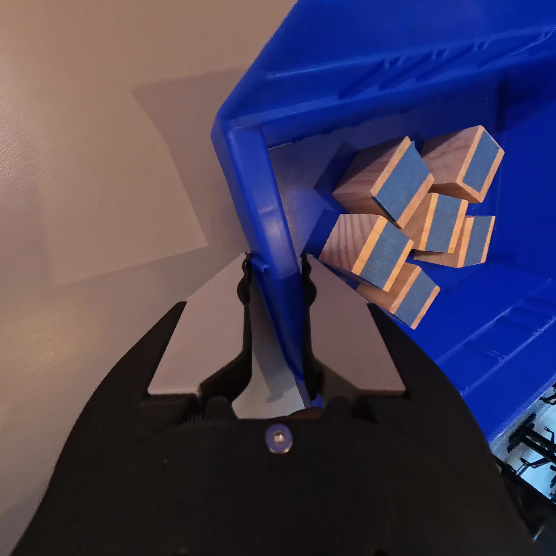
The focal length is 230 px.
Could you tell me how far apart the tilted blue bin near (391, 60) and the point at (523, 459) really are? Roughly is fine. 212 in.
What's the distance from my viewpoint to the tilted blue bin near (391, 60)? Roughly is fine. 3 in.
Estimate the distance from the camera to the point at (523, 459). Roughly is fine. 130 in.
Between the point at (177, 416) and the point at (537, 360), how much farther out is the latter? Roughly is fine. 5 in.
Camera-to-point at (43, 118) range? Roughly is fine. 4 in.
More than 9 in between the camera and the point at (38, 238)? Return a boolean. False
